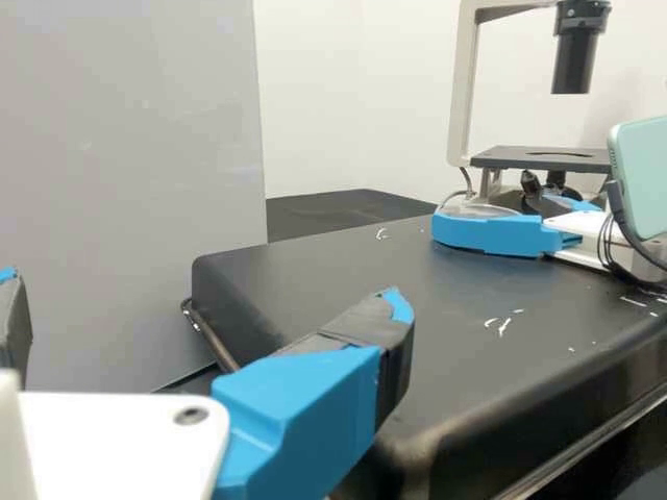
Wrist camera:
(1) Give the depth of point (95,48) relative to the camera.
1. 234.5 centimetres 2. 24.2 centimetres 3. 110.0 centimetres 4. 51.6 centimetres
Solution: 2
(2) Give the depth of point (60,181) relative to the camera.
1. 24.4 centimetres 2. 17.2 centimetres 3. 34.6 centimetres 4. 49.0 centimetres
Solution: 1
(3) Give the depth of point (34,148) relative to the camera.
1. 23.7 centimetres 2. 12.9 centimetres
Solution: 1
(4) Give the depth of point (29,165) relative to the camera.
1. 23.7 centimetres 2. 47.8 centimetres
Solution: 1
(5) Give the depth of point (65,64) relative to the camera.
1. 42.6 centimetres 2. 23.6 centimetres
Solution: 2
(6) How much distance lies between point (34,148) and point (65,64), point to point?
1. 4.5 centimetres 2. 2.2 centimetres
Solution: 1
